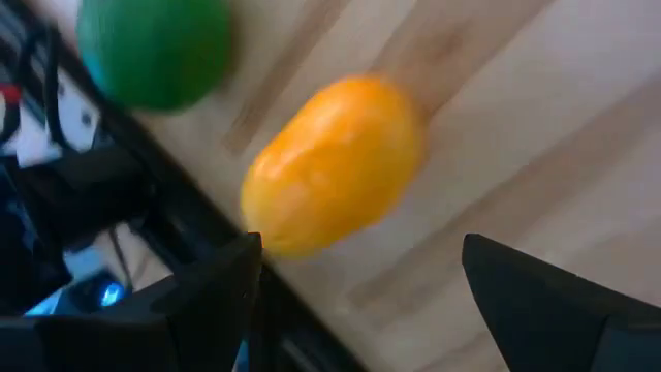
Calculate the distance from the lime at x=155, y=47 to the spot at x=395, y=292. roughly 23.9cm
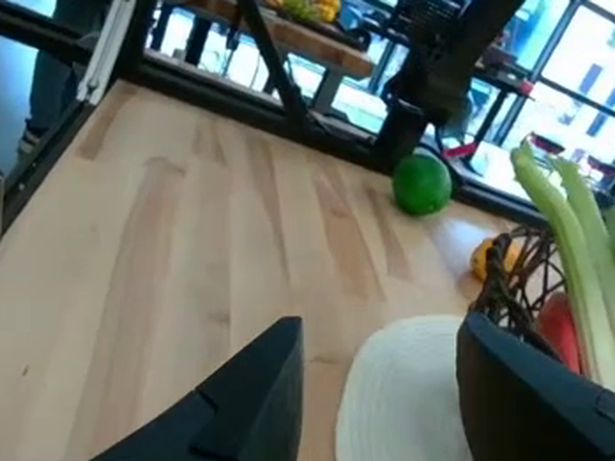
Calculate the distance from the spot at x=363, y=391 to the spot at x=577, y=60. roughly 496.5cm
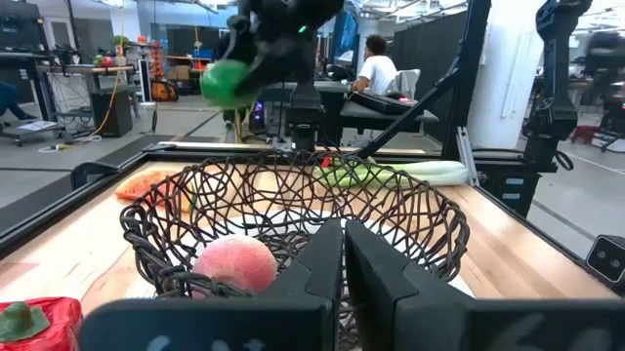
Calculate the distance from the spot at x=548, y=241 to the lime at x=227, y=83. roughly 54.2cm
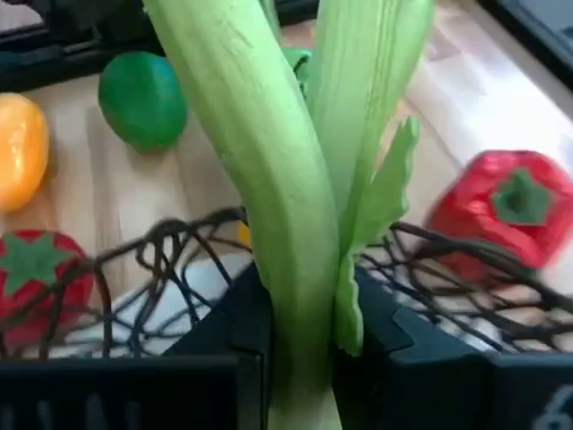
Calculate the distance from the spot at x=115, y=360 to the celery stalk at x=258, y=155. roughly 4.6cm
